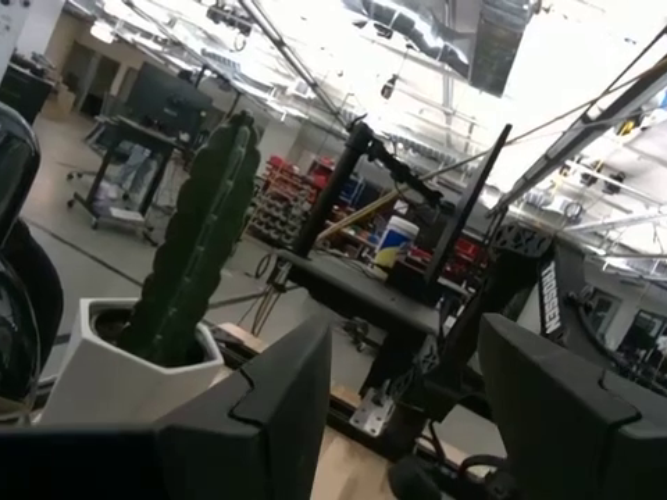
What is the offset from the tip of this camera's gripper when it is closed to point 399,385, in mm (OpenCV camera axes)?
(85, 190, 582)

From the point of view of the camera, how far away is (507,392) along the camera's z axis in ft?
0.282

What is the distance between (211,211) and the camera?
406 millimetres

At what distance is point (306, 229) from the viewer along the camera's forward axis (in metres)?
1.136

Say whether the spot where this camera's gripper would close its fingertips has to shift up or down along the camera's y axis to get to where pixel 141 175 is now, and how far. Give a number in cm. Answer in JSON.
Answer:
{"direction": "up", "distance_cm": 57.4}

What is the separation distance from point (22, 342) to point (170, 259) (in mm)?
186

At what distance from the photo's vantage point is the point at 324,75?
4.464m

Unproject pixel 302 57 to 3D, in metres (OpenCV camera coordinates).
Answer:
(-0.299, -1.886, 4.461)

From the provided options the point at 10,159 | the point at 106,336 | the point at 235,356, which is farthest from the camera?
the point at 235,356

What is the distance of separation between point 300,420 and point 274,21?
15.989 feet

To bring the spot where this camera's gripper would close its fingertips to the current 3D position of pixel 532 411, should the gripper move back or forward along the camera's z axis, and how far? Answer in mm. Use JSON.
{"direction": "back", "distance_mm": 32}

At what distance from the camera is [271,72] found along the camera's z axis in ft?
14.969

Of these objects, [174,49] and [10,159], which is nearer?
[10,159]

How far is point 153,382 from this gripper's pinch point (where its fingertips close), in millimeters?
335

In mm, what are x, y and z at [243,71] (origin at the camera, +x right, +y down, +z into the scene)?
(-886, -1780, 4578)

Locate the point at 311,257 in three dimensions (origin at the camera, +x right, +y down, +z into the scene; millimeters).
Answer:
(-54, 21, 1194)

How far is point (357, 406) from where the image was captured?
29.86 inches

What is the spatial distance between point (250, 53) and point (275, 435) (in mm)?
4979

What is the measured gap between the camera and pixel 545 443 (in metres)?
0.072

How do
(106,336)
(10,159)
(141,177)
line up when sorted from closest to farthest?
(10,159) < (106,336) < (141,177)

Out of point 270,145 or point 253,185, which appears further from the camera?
point 270,145

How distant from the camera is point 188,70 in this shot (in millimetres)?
4609

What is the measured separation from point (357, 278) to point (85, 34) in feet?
15.011

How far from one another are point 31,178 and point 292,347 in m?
0.233

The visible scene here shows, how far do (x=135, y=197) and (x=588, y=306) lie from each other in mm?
3535

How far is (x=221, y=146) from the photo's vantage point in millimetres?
402

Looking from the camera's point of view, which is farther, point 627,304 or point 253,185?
point 627,304
